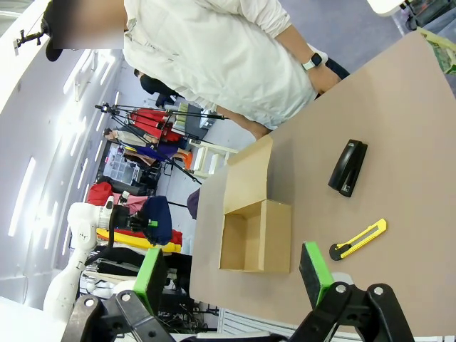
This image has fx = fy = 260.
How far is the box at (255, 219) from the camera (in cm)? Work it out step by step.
Actual size ≈ 40.2 cm
Edge pixels: (254, 272), (259, 140)
Size in the image = √((259 − 254)² + (272 − 140)²) = 132 px
Depth = focal length × actual size / size in the image = 260 × 40.2 / 132 = 79.2 cm
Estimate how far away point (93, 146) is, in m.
5.66
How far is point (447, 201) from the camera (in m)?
0.31
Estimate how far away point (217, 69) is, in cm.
67.8
